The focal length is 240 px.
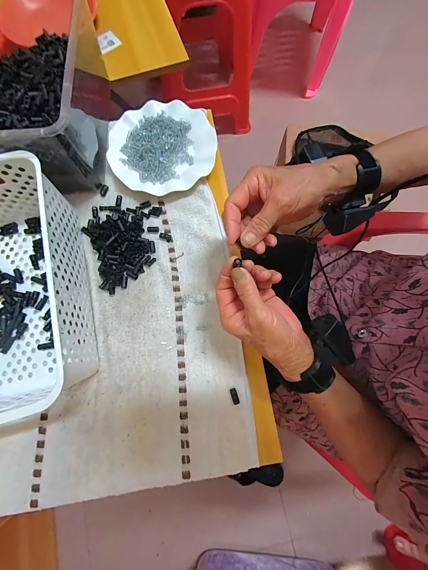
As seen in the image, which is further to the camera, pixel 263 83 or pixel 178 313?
pixel 263 83

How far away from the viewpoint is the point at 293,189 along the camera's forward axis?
0.247 m

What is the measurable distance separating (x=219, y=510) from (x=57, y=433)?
687 mm

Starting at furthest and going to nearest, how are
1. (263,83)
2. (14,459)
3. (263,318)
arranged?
(263,83) → (14,459) → (263,318)

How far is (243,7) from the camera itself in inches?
27.68

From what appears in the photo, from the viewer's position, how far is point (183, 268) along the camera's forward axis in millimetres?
383

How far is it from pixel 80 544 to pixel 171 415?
2.344 feet

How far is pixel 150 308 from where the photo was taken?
0.372 m

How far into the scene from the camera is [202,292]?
1.221 ft

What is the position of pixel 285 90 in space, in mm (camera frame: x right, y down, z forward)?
(344, -933, 1149)

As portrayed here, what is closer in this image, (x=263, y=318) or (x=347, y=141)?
(x=263, y=318)

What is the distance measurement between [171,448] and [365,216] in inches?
16.19

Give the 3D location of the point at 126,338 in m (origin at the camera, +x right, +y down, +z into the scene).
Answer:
(-0.132, 0.080, 0.361)

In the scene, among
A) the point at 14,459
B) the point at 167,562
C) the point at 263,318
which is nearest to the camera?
the point at 263,318

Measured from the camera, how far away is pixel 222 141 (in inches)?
40.55

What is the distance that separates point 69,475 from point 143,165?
0.475 meters

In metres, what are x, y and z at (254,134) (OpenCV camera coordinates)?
(0.180, -0.678, 1.080)

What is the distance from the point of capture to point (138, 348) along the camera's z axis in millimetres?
359

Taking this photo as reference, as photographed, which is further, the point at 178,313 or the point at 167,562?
the point at 167,562

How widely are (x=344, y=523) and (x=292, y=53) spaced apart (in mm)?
1822

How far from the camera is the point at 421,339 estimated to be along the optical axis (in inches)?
10.51

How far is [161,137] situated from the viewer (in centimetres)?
41.9

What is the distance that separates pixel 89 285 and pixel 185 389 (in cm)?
21.2
